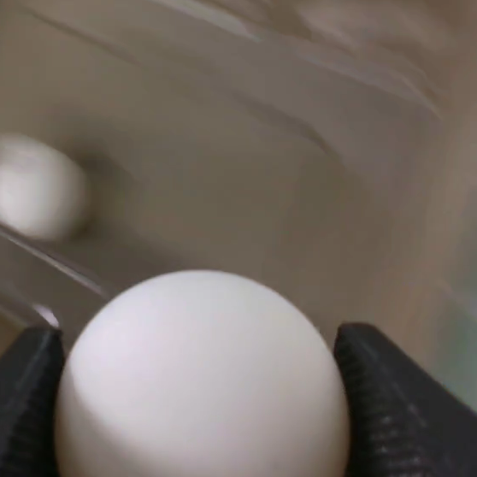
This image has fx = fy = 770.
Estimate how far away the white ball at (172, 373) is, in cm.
10.1
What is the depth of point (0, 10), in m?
0.407
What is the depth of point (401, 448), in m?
0.087
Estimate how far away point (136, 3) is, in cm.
37.5
